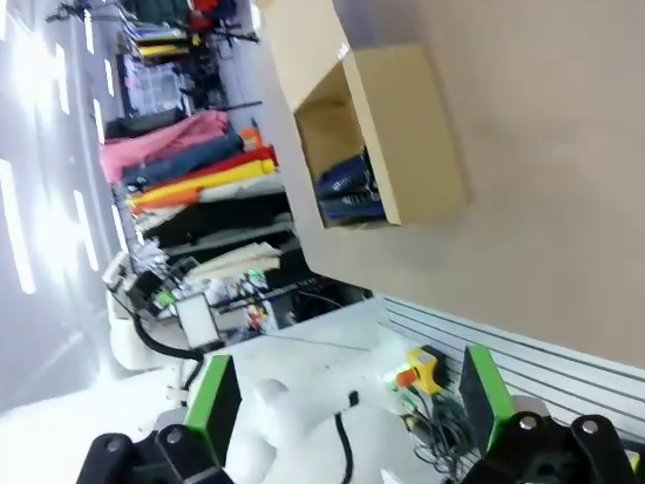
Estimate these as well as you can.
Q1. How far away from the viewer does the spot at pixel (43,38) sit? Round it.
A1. Somewhere near 404 centimetres.

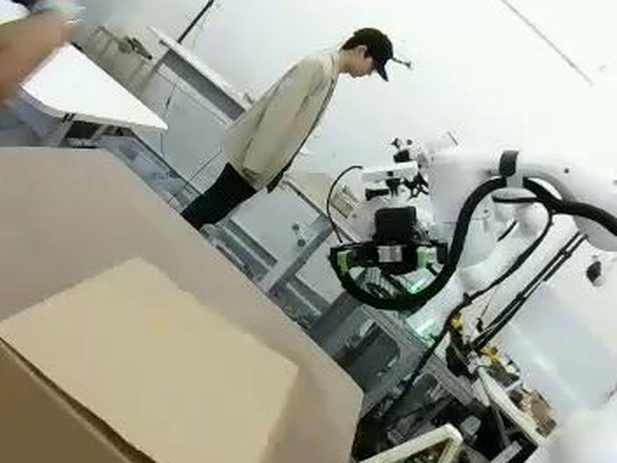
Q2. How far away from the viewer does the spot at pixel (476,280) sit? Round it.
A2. Somewhere near 241 centimetres.

